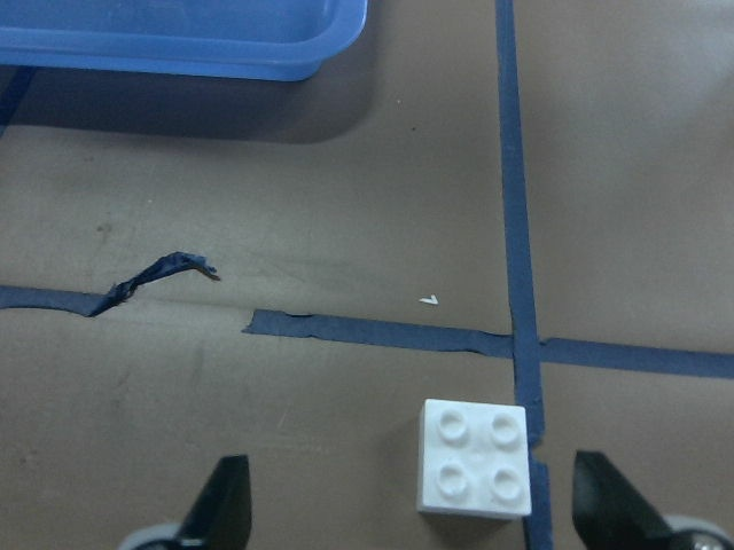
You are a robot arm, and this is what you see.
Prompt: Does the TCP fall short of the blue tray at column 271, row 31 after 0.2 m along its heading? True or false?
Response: false

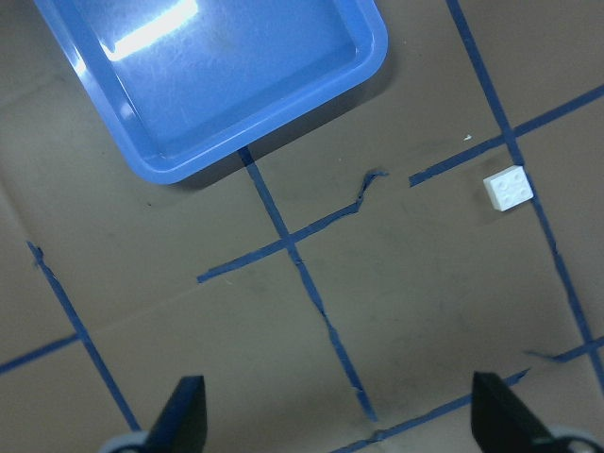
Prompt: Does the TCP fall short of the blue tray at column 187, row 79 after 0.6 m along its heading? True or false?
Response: false

